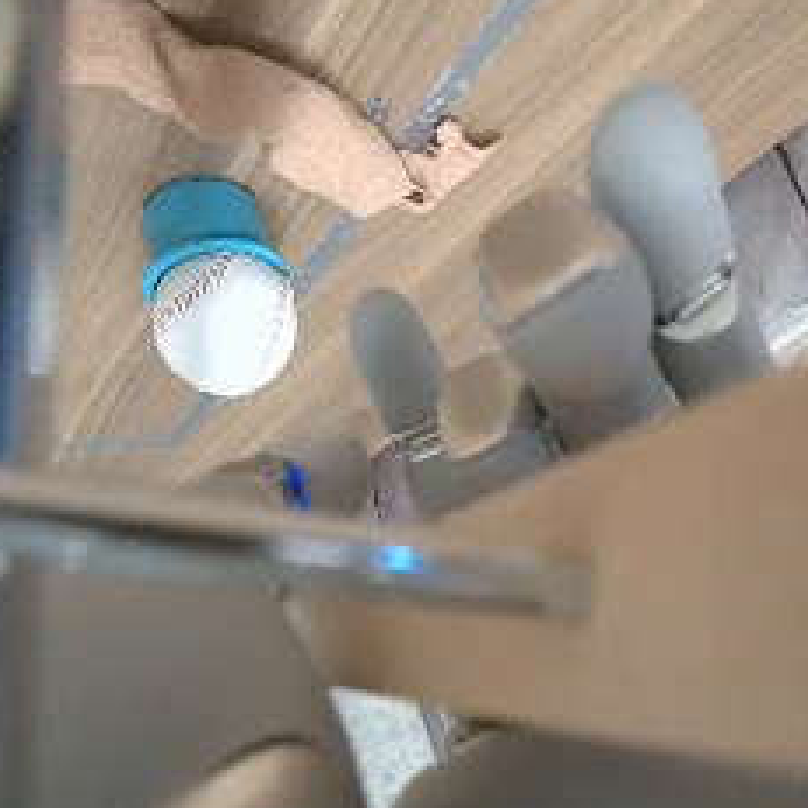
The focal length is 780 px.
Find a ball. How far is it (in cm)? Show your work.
Location: (222, 295)
Opposite edges: (154, 333), (296, 317)
Size in pixels = √((296 − 154)² + (333 − 317)²) = 143 px
Physical size ≈ 7.0 cm
Distance from the camera = focal length × physical size / size in pixels = 780 × 7.0 / 143 = 38.2 cm
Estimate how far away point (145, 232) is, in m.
0.416
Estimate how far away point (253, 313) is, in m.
0.396
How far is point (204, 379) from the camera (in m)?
0.406
